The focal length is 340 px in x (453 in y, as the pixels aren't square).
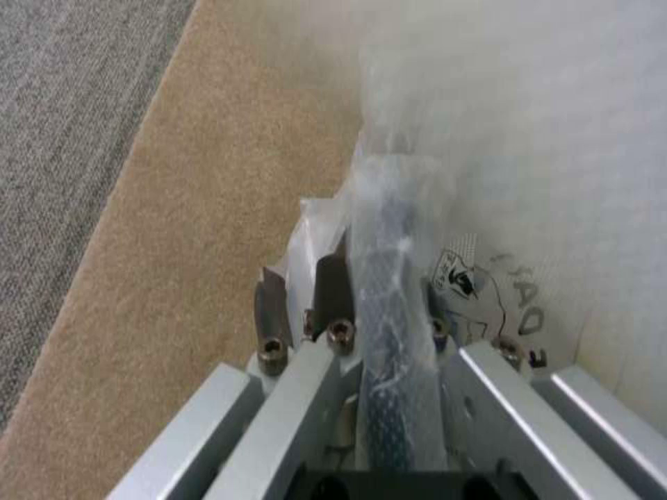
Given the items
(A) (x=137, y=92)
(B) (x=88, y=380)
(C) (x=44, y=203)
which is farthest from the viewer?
(A) (x=137, y=92)

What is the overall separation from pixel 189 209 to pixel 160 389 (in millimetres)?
155

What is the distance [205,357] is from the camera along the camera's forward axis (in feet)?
1.151

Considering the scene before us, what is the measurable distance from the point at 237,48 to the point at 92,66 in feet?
0.628

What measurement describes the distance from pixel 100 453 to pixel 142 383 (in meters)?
0.055

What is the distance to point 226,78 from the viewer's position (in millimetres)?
468

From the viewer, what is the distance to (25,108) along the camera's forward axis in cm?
41.3

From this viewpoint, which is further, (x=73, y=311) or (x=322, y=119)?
(x=322, y=119)

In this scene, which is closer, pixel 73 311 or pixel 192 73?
pixel 73 311

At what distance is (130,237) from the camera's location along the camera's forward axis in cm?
37.8

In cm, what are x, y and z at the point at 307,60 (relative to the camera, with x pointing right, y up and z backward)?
(-3.8, 21.3, -50.4)

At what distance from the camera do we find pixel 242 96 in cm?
46.4

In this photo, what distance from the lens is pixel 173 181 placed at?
1.333ft

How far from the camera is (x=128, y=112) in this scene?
43.7 centimetres

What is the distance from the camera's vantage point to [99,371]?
33.0 cm

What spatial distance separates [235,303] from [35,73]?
0.353 m

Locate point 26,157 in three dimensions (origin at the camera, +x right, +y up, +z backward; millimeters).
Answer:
(-362, 82, -394)
